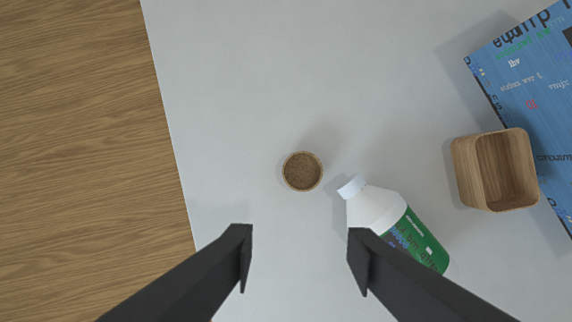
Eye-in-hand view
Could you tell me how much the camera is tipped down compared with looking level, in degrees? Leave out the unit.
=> 88
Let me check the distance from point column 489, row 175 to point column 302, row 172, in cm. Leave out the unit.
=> 21.7
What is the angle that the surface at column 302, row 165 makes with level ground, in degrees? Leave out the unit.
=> 0
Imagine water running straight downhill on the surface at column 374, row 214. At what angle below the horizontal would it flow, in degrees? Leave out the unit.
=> 37
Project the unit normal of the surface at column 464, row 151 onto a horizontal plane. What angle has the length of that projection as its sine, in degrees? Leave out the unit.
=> 90
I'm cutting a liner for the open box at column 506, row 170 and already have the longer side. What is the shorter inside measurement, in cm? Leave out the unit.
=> 5.3
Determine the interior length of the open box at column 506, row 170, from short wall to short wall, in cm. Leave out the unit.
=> 7.9
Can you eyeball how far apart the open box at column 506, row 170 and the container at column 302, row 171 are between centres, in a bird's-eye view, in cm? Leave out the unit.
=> 20.7
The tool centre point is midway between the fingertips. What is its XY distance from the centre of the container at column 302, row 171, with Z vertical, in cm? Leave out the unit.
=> 2.6
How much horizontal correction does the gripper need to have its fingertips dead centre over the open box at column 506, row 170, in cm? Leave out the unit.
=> 21.5
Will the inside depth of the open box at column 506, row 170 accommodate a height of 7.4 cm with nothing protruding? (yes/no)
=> No.
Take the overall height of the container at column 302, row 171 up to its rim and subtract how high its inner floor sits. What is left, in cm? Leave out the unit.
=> 1.9
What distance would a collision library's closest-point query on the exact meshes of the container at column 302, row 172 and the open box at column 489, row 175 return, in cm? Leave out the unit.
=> 15.3
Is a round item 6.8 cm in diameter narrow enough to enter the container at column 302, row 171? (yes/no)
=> No.
